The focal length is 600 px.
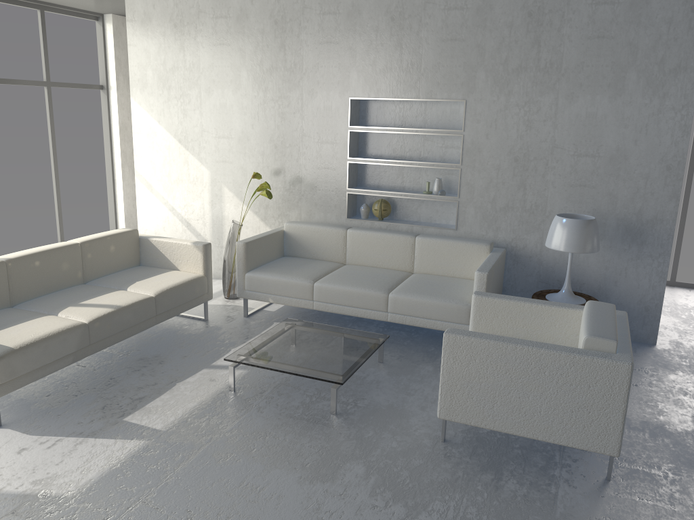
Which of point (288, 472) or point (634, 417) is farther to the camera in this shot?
point (634, 417)

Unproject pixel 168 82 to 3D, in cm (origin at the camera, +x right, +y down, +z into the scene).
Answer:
(-161, -160, 541)

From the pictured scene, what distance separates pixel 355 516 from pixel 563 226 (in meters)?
2.41

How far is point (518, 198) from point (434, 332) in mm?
1170

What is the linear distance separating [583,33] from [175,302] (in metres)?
3.32

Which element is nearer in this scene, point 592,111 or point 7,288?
point 7,288

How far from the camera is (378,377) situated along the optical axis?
12.0ft

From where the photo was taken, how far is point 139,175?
5.76m

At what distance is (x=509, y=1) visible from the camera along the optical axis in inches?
165

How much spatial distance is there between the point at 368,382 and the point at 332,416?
0.47m

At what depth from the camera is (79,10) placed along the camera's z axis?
6.13 meters

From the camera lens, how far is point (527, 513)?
244cm

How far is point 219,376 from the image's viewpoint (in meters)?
3.61

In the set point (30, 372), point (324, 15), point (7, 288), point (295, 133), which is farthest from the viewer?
point (295, 133)

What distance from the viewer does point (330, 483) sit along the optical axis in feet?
8.54

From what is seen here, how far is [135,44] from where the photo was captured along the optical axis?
215 inches

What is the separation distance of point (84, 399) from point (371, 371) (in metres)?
1.65

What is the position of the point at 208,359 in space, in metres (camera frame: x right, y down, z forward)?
(-0.89, 0.64, 3.85)

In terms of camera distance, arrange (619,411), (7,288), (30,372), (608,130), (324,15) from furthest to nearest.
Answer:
(324,15)
(608,130)
(7,288)
(30,372)
(619,411)

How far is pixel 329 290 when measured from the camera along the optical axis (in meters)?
4.27

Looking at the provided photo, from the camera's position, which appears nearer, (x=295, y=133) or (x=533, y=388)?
(x=533, y=388)

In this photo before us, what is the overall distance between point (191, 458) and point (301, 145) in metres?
2.97

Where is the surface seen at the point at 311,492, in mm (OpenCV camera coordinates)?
(-150, 982, 2535)
